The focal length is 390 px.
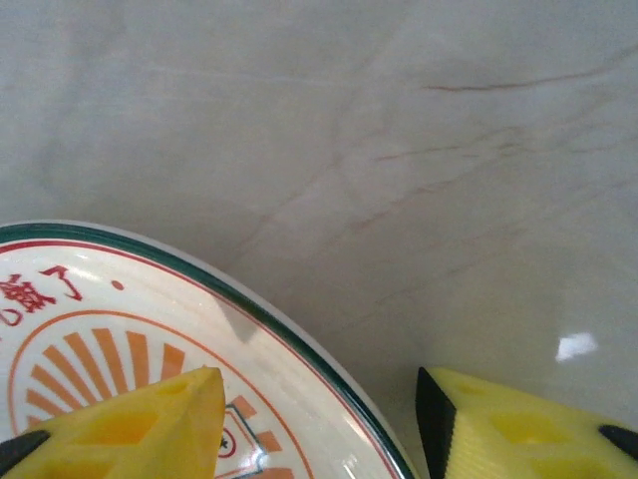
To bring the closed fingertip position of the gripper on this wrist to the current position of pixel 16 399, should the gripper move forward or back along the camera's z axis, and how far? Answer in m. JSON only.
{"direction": "forward", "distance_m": 0.035}

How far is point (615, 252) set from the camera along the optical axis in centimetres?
7.4

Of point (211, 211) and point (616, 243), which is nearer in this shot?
point (616, 243)

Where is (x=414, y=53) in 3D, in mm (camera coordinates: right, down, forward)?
(19, -36, 74)

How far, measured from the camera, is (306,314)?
0.097 meters

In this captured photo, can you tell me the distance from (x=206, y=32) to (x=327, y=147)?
0.119ft

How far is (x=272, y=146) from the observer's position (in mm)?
87

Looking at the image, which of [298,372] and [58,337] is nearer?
[298,372]

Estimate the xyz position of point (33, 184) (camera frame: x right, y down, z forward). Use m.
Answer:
(-0.081, -0.016, 0.111)

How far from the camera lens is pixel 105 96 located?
96mm

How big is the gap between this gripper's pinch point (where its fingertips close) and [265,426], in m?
0.016

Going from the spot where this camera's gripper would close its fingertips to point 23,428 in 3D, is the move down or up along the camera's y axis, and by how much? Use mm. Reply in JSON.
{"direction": "down", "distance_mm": 31}

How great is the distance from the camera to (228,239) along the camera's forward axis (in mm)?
97

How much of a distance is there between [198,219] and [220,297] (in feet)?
0.081

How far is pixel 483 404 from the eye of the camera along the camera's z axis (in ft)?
0.234

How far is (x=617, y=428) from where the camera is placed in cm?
6.3

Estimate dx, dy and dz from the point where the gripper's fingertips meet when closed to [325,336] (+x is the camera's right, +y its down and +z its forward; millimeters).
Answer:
(1, -11, 4)

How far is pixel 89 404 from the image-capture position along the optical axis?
0.115 meters

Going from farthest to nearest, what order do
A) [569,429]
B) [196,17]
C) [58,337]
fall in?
1. [58,337]
2. [196,17]
3. [569,429]

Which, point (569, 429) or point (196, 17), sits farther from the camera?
point (196, 17)

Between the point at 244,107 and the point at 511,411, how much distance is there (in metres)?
0.081

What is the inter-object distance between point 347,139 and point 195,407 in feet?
0.201

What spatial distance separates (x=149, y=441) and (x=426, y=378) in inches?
2.21

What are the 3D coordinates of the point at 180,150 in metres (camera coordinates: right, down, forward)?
(-0.032, -0.022, 0.094)

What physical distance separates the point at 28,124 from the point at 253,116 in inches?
2.65

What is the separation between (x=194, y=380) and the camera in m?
0.082

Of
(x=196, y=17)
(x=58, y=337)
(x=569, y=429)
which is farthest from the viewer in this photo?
(x=58, y=337)
